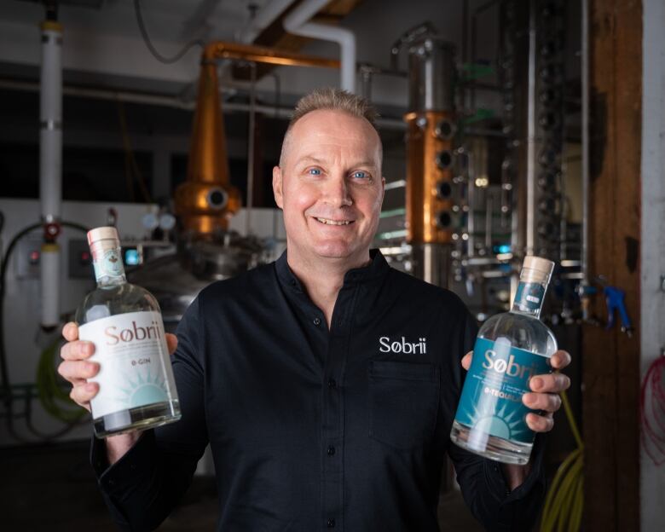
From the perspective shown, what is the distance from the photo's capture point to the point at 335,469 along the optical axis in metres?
1.20

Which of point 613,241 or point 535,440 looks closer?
point 535,440

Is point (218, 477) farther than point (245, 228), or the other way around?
point (245, 228)

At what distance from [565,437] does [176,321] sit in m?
2.41

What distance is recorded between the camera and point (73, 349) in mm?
950

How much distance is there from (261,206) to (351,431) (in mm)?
5403

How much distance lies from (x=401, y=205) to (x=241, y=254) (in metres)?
3.47

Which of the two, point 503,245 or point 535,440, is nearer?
point 535,440

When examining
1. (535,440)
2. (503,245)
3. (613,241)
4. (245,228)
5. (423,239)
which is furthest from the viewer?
(245,228)

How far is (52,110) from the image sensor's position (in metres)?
4.07

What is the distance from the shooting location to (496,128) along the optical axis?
264 inches

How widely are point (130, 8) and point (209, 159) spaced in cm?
132

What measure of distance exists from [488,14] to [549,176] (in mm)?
1480

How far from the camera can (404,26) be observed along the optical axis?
4.84 meters

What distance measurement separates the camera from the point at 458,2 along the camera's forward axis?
4.47 metres

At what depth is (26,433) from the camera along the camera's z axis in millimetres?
4926

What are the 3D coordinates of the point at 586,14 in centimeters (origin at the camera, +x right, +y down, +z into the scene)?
(90, -89, 238)

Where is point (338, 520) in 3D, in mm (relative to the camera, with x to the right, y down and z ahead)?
(11, 451, 1186)

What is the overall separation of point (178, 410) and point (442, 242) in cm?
281

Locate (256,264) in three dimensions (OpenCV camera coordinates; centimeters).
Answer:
(-43, -1, 377)

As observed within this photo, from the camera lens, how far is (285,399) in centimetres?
124

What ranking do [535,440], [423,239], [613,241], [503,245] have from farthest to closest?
[503,245] > [423,239] > [613,241] > [535,440]

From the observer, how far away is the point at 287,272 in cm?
136
